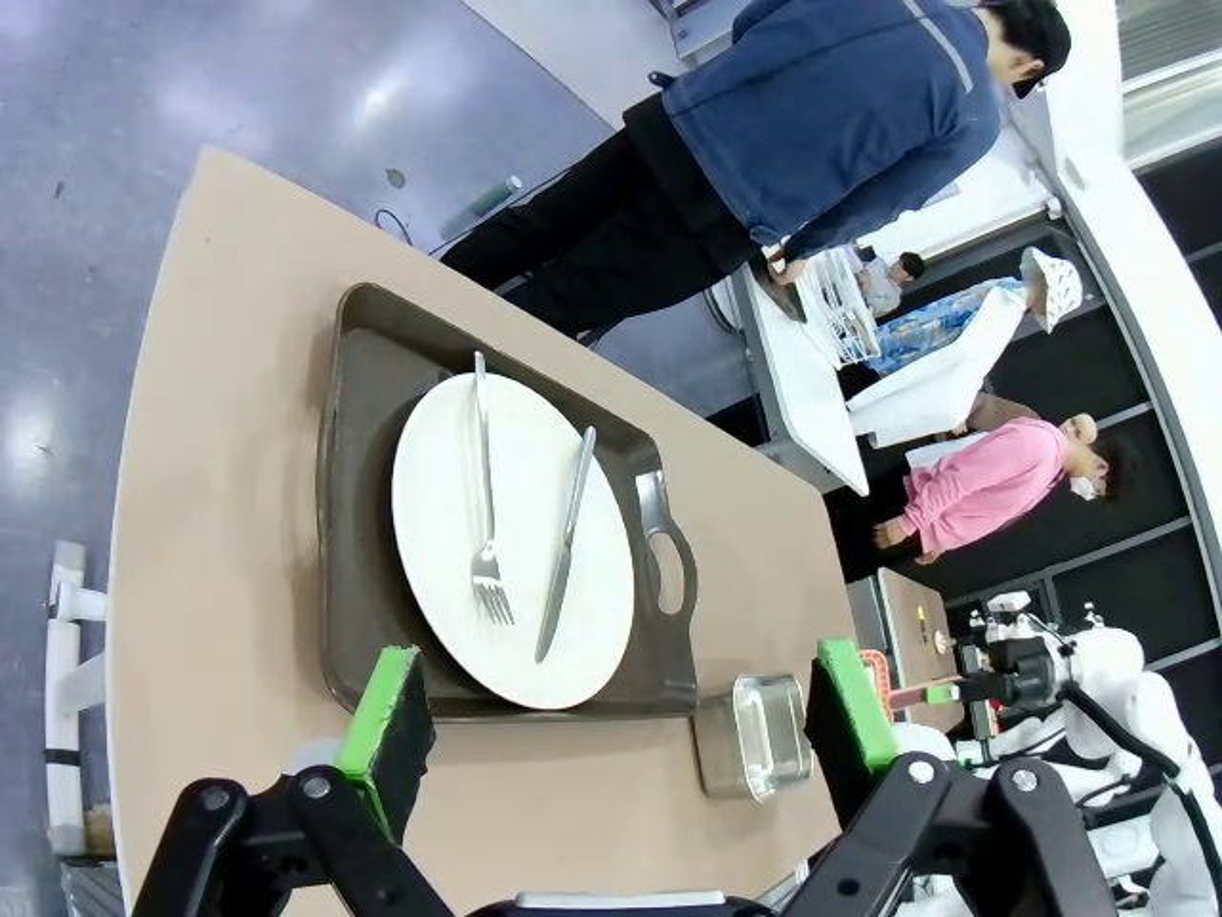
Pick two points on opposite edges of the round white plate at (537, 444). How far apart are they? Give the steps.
Actual span ≈ 24.9 cm
Opposite edges: (448, 381), (577, 704)
Apparent span = √((577 − 448)² + (704 − 381)²) = 348 px
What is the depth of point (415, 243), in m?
2.015
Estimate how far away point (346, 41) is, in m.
2.019
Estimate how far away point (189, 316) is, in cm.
34.7
